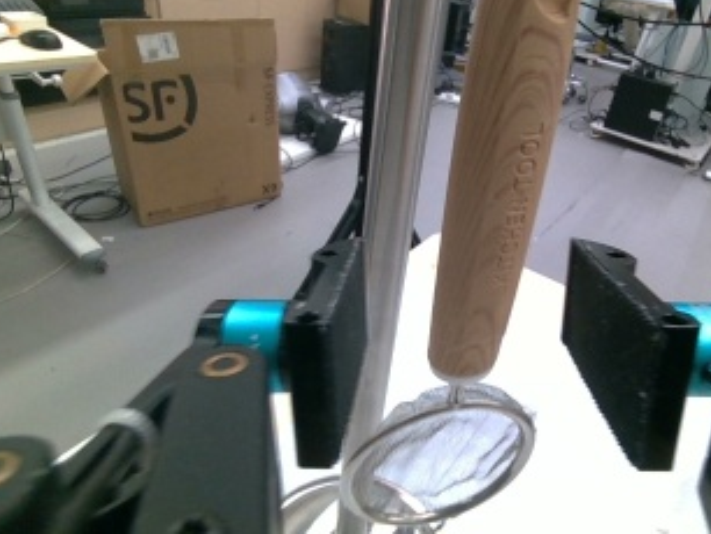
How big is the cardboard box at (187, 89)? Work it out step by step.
Real span: about 66.4 cm
Edges: (185, 21), (192, 213)
Span in pixels = sqrt((192 - 185)^2 + (213 - 21)^2) = 192 px
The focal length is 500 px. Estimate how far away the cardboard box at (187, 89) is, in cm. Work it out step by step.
Depth = focal length * real span / span in pixels = 500 * 66.4 / 192 = 172.9 cm
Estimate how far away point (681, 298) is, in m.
1.849
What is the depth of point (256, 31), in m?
1.677
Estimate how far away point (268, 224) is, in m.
1.918
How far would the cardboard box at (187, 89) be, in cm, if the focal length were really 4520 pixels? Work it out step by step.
Depth = focal length * real span / span in pixels = 4520 * 66.4 / 192 = 1563.2 cm
